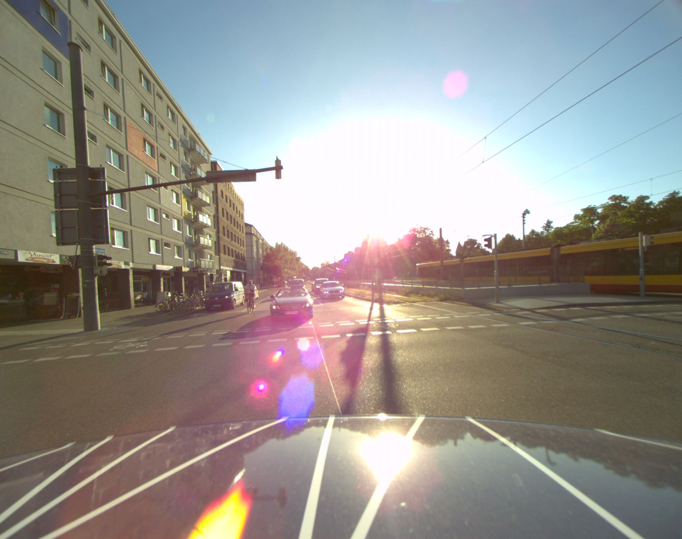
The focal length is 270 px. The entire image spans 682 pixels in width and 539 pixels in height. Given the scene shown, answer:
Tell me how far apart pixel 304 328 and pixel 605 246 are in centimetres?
1913

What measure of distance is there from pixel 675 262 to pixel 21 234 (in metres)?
31.2

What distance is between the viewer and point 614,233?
2974 cm

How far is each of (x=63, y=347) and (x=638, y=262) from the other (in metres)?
25.1

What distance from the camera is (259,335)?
8.40m

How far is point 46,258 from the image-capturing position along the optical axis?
42.0ft

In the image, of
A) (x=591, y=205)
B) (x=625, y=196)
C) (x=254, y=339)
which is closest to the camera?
(x=254, y=339)

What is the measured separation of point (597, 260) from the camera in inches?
755

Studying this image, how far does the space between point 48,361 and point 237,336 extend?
4.65 meters

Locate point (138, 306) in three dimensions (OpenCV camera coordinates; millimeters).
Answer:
(-17571, 3211, 22231)

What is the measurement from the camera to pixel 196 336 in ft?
29.5

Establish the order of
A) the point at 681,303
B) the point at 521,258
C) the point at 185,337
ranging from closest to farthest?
the point at 185,337
the point at 681,303
the point at 521,258

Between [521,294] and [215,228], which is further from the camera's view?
[215,228]

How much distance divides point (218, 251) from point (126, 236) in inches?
873

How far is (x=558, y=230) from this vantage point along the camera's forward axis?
7029 centimetres

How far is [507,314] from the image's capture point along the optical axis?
34.5 ft

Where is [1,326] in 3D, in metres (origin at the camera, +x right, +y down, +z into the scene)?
(-17.65, 2.95, 13.06)

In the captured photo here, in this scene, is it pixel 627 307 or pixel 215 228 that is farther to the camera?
pixel 215 228

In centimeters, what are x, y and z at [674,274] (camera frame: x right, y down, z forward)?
(1642, 28, 1371)

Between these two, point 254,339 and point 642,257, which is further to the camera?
point 642,257

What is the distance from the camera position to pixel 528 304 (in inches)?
489

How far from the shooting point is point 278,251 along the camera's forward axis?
73.4 metres

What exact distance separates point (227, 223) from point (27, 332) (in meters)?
37.0
